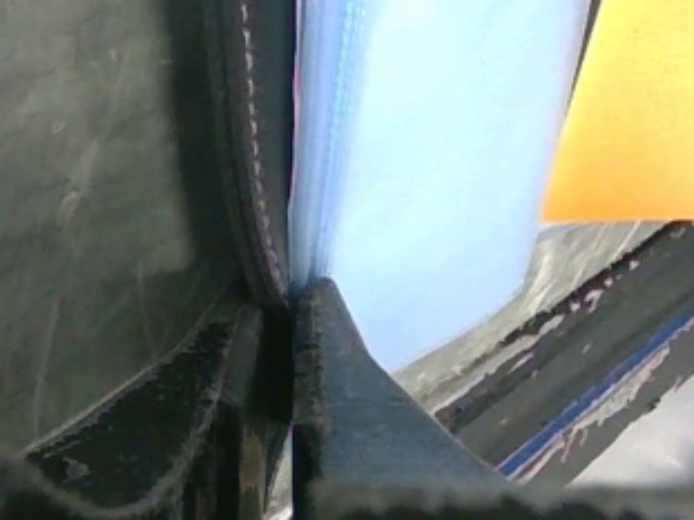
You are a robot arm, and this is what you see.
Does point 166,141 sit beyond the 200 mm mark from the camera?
No.
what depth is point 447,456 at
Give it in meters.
Depth: 0.084 m.
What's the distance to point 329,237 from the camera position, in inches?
Approximately 5.4 in.
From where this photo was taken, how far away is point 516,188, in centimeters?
I'd estimate 17.5 cm.
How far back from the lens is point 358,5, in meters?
Close to 0.113 m.
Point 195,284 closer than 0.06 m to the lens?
No.
